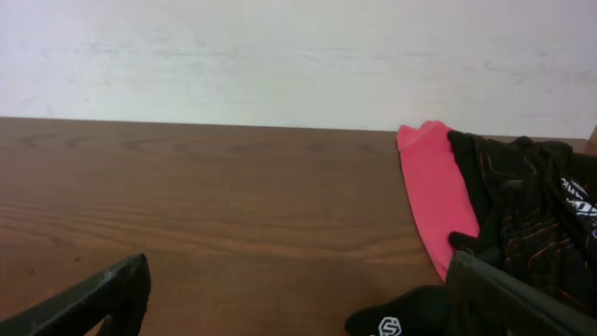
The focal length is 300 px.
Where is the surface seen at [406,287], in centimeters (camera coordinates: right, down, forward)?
(10.6, 11.7, 29.0)

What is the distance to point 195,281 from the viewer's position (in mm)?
290

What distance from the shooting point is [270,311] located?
26.5 cm

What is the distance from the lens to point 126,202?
1.283 ft

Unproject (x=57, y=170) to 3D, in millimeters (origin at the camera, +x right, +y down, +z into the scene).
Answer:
(-359, 6, 451)

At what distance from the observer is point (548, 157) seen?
1.450 feet

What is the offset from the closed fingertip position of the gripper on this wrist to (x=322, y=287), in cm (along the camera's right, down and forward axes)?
(2.6, 8.0, 19.4)

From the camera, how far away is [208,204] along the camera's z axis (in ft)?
1.280

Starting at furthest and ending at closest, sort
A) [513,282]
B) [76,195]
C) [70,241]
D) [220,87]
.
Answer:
[220,87] > [76,195] > [70,241] > [513,282]

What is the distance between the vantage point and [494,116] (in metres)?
0.576

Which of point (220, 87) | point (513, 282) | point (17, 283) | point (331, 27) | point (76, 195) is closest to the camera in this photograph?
point (513, 282)

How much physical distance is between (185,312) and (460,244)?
0.285 meters

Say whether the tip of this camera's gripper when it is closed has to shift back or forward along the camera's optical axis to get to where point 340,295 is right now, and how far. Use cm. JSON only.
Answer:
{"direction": "forward", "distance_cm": 18.6}

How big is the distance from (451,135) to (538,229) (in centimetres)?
19.0

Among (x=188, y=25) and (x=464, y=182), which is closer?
(x=464, y=182)

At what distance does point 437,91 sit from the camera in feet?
1.830

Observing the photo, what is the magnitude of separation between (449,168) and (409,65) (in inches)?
8.28

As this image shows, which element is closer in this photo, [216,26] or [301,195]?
[301,195]

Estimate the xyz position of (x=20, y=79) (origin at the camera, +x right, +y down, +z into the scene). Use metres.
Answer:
(-0.553, -0.175, 0.604)

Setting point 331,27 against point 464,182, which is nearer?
point 464,182

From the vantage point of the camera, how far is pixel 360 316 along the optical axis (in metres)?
0.254

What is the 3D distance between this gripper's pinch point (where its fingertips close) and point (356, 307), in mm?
206

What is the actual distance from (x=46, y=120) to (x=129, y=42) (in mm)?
251

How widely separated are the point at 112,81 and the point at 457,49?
64.4cm

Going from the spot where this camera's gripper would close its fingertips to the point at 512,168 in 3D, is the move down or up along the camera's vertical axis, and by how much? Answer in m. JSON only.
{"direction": "up", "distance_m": 0.032}

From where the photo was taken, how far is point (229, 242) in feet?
1.102

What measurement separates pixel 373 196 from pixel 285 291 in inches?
7.56
